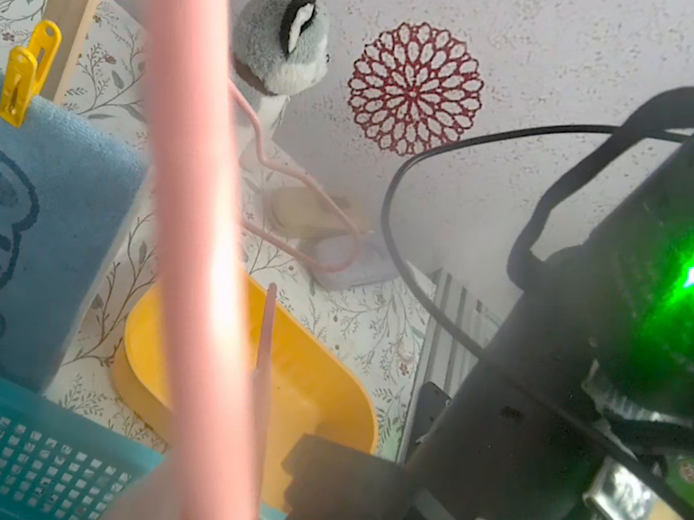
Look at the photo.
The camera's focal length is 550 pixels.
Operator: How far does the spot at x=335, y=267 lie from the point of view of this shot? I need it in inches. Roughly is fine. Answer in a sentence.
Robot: The spot at x=335, y=267 sits about 27 in away.
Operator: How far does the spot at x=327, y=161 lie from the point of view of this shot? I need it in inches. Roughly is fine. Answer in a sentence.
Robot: The spot at x=327, y=161 sits about 33 in away.
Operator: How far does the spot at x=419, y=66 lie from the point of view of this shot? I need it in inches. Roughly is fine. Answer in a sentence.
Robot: The spot at x=419, y=66 sits about 29 in away.
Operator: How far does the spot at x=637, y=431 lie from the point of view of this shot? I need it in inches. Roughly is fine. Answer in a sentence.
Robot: The spot at x=637, y=431 sits about 7 in away.
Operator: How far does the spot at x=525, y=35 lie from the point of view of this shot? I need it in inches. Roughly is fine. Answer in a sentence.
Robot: The spot at x=525, y=35 sits about 27 in away.
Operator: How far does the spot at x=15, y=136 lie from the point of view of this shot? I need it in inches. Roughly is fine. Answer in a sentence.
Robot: The spot at x=15, y=136 sits about 10 in away.
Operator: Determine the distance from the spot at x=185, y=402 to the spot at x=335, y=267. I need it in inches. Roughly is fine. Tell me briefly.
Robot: Around 24 in, point to point.
